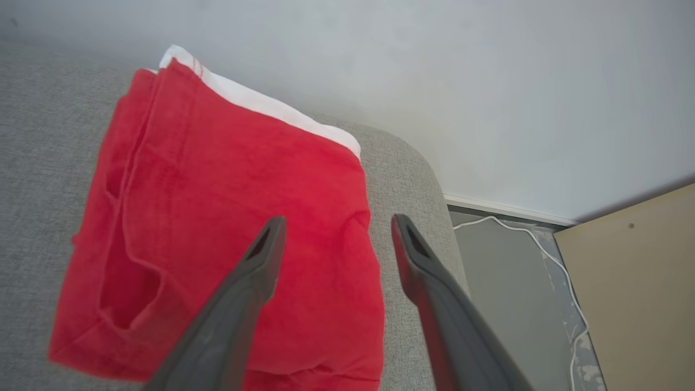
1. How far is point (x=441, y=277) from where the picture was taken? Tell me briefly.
About 0.076 m.
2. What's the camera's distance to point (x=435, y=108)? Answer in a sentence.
Its depth is about 0.471 m.
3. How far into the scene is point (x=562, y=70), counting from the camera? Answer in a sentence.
That's 0.400 m.
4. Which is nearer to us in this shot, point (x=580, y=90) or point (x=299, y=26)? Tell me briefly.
Looks like point (x=299, y=26).
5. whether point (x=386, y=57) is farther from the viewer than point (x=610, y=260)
no
